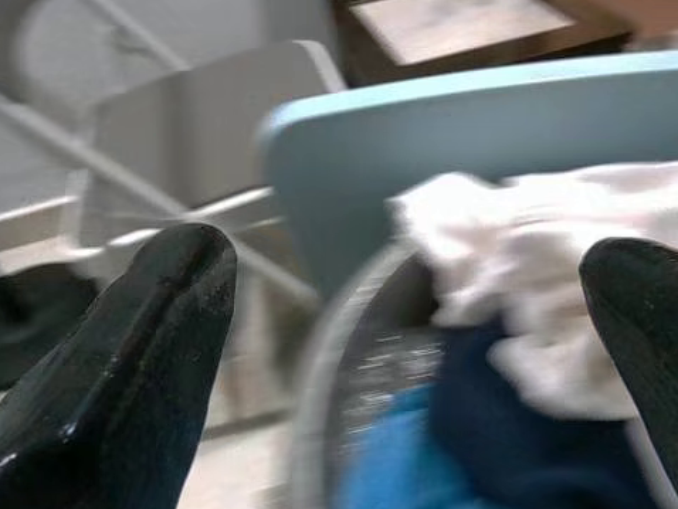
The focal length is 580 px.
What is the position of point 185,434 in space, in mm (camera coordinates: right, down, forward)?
(-20, 24, 79)

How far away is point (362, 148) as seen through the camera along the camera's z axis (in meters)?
0.347

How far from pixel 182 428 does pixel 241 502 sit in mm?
830

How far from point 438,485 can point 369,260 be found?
0.197 meters

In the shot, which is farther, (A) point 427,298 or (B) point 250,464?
(B) point 250,464

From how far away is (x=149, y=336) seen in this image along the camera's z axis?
0.229ft

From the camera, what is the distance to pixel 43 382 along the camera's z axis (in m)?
0.064

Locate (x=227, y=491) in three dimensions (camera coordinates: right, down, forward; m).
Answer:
(-0.157, 0.336, 0.849)

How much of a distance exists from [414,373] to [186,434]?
218mm

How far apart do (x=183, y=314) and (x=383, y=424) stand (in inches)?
7.87

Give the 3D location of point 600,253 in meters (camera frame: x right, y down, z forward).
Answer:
(0.046, 0.000, 0.099)

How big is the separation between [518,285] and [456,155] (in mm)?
145

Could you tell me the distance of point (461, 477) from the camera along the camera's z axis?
20.6 centimetres

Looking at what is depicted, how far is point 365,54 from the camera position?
82.9 centimetres

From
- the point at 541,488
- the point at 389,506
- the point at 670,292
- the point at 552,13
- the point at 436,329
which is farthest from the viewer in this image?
the point at 552,13

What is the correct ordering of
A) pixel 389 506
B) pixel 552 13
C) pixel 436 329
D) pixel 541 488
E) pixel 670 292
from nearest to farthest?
pixel 670 292, pixel 541 488, pixel 389 506, pixel 436 329, pixel 552 13

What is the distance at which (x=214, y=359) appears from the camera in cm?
9.4

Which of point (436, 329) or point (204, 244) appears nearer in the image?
point (204, 244)

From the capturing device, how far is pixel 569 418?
18.5cm

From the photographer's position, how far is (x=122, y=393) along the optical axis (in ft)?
0.209

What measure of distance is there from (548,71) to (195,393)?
313mm

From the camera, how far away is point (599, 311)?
0.099m

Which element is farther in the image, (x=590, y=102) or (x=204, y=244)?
(x=590, y=102)
